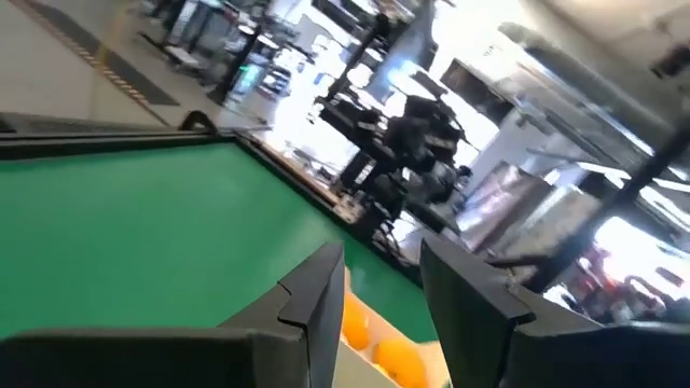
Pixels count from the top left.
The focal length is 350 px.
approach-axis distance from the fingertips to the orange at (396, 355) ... 220 mm
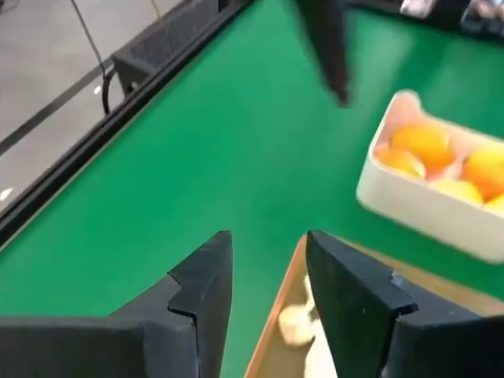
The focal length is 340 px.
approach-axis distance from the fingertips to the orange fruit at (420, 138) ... 306 mm
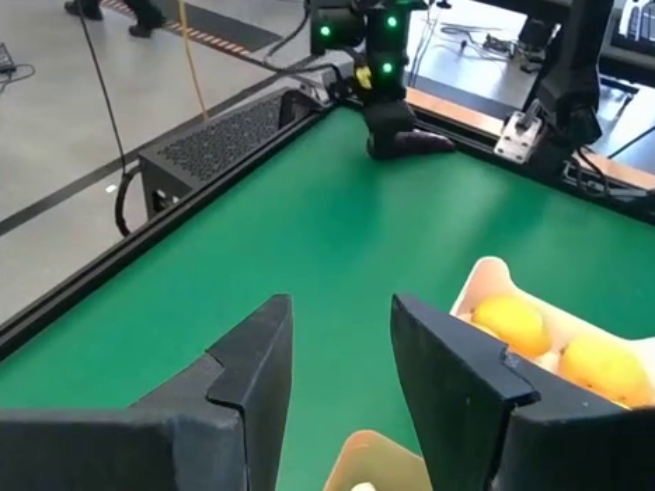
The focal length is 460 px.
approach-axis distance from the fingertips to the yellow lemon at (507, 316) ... 289 mm
